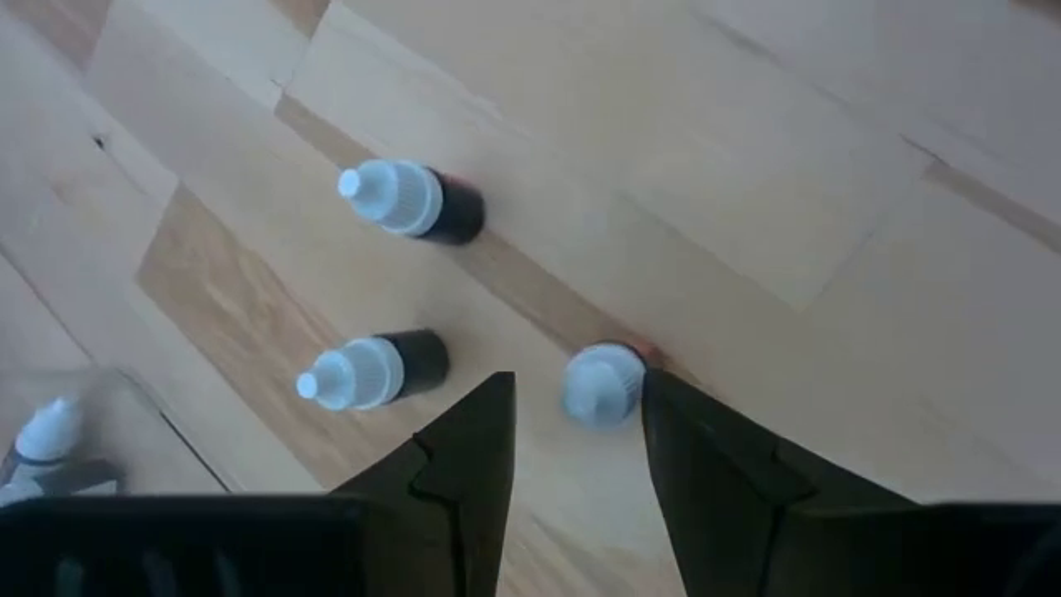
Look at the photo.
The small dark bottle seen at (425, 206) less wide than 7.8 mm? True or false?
false
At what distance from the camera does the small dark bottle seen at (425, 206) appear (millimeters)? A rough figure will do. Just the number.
131
